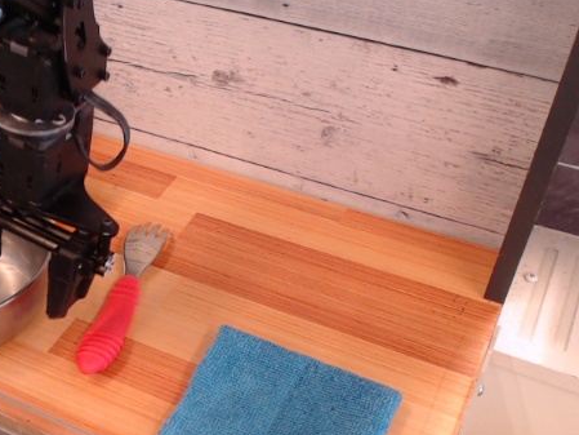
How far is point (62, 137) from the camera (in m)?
0.369
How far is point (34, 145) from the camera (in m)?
0.355
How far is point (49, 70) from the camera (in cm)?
33.3
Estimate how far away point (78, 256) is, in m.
0.380
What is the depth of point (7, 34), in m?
0.335
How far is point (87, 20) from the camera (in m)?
0.329
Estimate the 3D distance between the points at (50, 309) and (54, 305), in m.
0.005
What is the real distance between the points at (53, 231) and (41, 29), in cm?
9.9
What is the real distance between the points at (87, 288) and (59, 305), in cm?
2.3
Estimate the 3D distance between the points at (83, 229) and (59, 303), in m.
0.049
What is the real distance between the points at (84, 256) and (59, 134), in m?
0.063
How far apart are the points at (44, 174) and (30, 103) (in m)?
0.037
